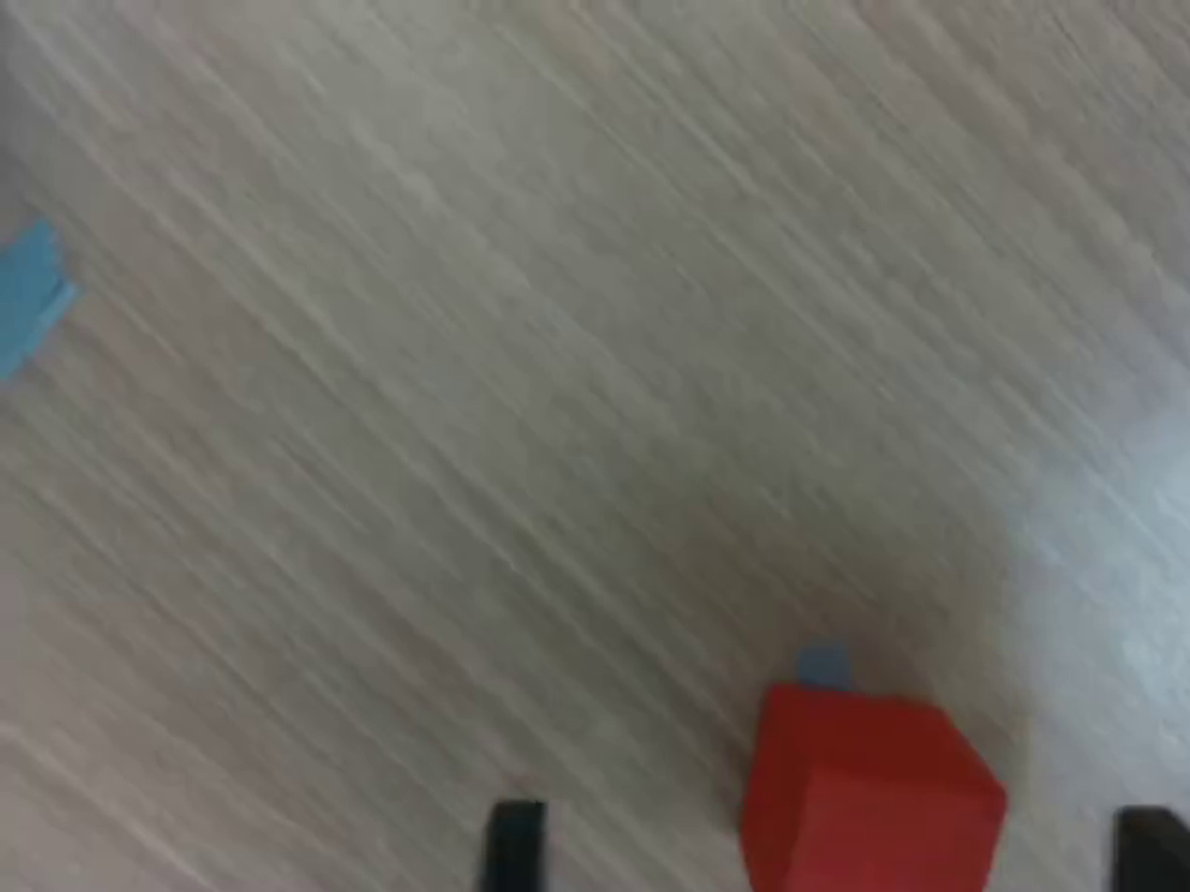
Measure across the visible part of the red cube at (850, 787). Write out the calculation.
Physical size ≈ 3.5 cm
Edge pixels: (748, 787), (1001, 787)
Size in the image = 1001 - 748 = 253 px
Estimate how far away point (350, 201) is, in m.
0.150
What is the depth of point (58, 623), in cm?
16.0
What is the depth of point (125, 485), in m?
0.156
